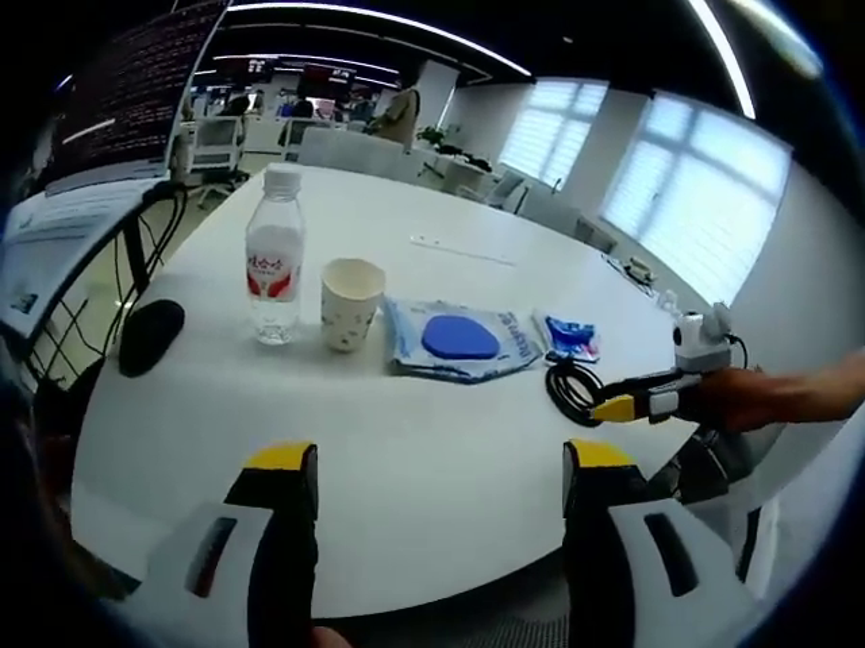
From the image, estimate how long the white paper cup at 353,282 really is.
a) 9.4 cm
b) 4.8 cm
a)
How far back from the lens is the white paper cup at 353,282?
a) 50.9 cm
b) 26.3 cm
b)
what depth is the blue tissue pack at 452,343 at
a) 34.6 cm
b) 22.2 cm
a)
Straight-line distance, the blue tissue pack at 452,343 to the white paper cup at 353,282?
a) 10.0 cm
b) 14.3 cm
b)
